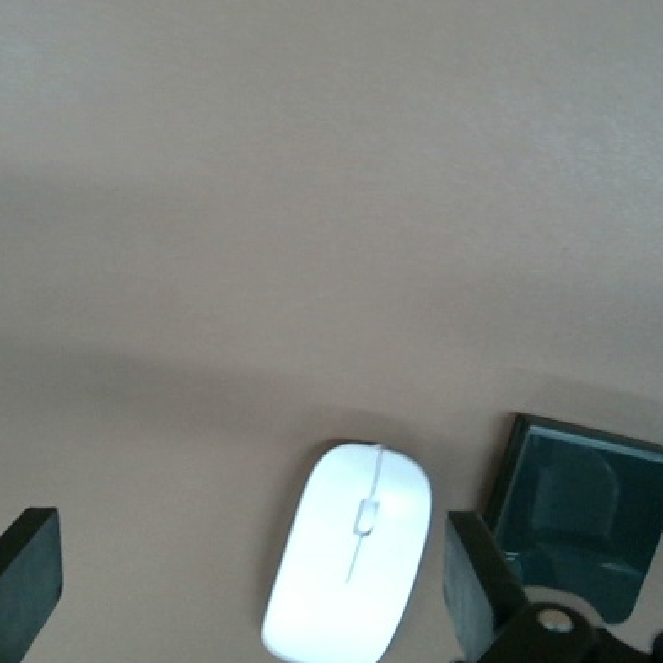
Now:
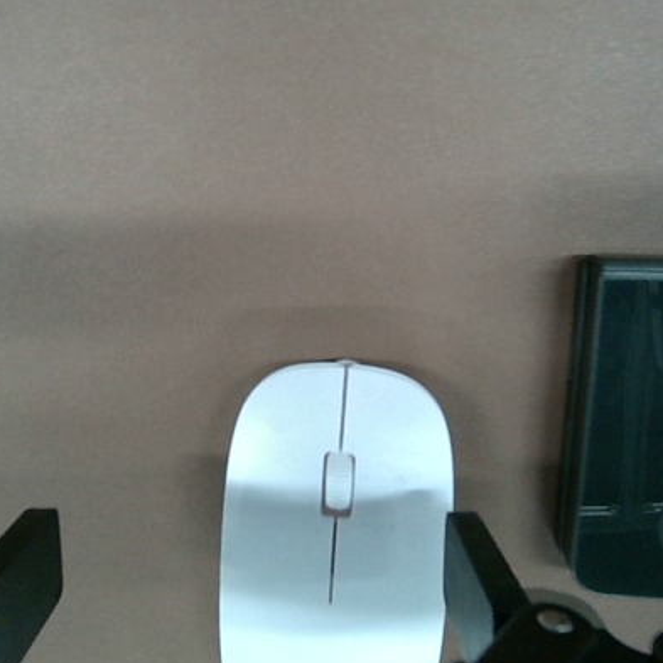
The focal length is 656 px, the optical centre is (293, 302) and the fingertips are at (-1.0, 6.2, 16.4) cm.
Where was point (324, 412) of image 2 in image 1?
[365, 474]
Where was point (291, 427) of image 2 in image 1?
[343, 480]
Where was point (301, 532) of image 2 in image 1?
[338, 542]
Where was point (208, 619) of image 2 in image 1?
[259, 597]
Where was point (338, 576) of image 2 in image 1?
[354, 570]
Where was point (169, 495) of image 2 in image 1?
[250, 511]
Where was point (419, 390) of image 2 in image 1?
[418, 470]
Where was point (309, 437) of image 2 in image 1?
[353, 488]
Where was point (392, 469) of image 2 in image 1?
[398, 514]
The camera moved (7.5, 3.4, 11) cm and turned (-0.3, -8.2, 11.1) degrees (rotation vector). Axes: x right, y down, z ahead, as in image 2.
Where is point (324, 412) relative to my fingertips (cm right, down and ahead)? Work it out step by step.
Match in image 1: (365, 474)
Lens distortion: small
With the camera's turn undone = (365, 474) rotated by (0.3, 8.2, -11.1) degrees = (494, 449)
Disparity in x = 494 - 324 = 170 px
Pixels from centre = 494 - 293 = 201 px
Depth = (focal length * move right - pixels from centre * move ahead) / disparity = (656 * 7.5 - 201 * 11) / 170 = (4920 - 2211) / 170 = 2709 / 170 = 15.9 cm
Right of the camera = (x - centre x) * depth / focal length = (324 - 293) * 15.9 / 656 = 0.8 cm
Down from the camera = (y - centre y) * depth / focal length = (412 - 302) * 15.9 / 656 = 2.7 cm
Offset = (right, down, depth) - fingertips = (0.8, 2.7, 15.9) - (-1.0, 6.2, 16.4) = (1.8, -3.5, -0.5) cm
Would closing now pinch that exact spot? no
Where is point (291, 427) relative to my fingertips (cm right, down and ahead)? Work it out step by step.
Match in image 1: (343, 480)
Lens distortion: small
With the camera's turn undone = (343, 480) rotated by (0.3, 8.2, -11.1) degrees = (473, 458)
Disparity in x = 473 - 291 = 182 px
Pixels from centre = 473 - 293 = 180 px
Depth = (focal length * move right - pixels from centre * move ahead) / disparity = (656 * 7.5 - 180 * 11) / 182 = (4920 - 1980) / 182 = 2940 / 182 = 16.2 cm
Right of the camera = (x - centre x) * depth / focal length = (291 - 293) * 16.2 / 656 = 0.0 cm
Down from the camera = (y - centre y) * depth / focal length = (427 - 302) * 16.2 / 656 = 3.1 cm
Offset = (right, down, depth) - fingertips = (0.0, 3.1, 16.2) - (-1.0, 6.2, 16.4) = (1.0, -3.1, -0.2) cm
Would closing now pinch that exact spot? no
